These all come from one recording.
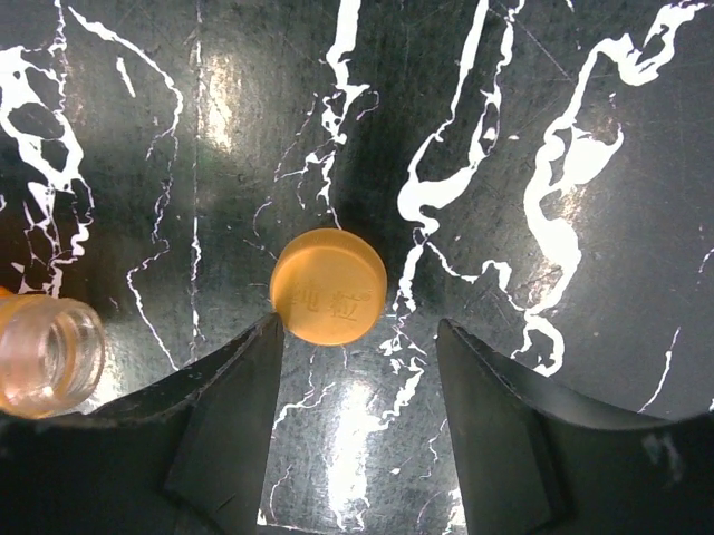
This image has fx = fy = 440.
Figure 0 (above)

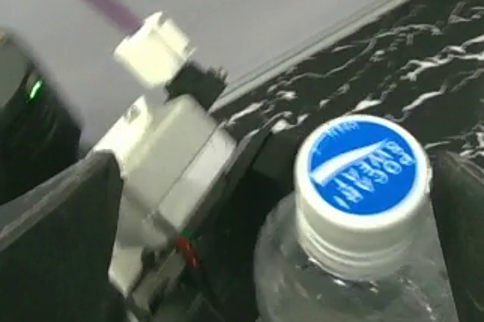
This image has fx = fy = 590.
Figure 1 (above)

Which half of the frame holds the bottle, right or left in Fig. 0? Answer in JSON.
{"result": "left"}

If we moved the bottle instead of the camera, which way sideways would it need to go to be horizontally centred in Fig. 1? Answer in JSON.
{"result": "left"}

